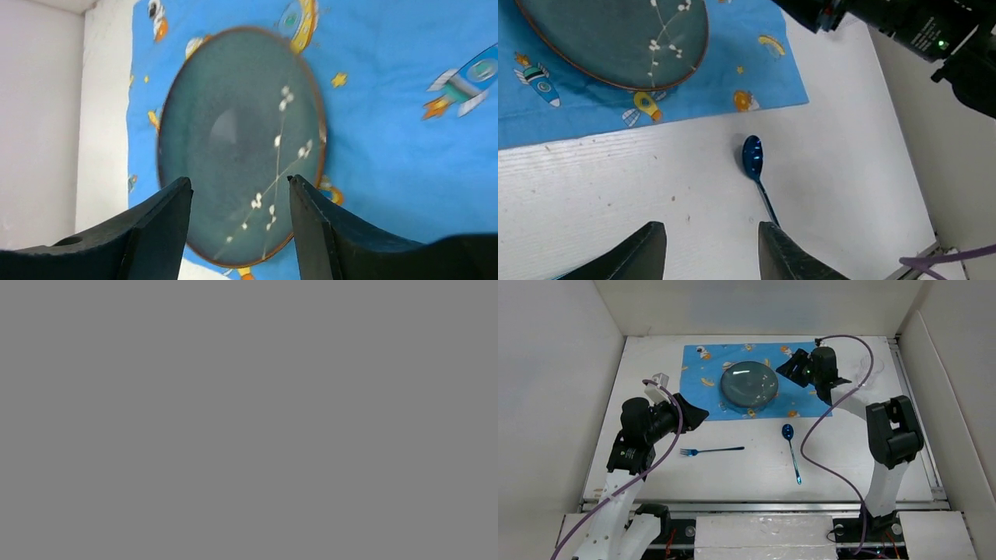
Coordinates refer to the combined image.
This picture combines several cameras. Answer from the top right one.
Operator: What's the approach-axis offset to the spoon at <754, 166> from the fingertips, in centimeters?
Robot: 23.2 cm
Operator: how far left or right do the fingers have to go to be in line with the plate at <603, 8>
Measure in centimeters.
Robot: left 11.7 cm
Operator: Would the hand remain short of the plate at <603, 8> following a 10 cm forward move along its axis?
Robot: yes
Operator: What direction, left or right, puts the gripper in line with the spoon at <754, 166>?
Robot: right
